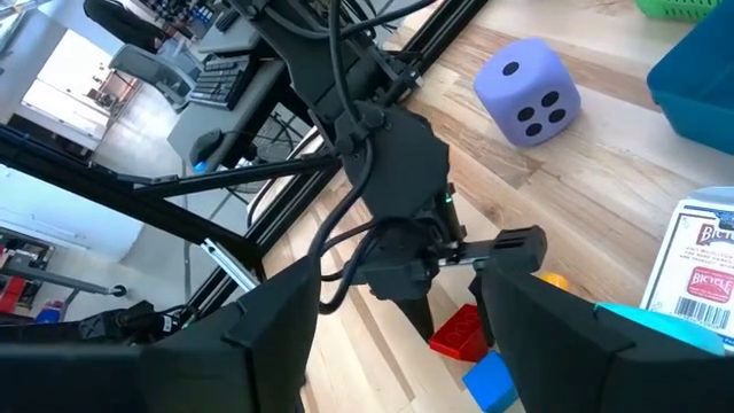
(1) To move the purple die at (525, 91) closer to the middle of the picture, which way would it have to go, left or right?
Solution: Left
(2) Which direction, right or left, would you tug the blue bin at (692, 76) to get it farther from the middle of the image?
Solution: Right
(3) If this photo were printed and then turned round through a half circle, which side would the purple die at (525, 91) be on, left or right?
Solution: Left
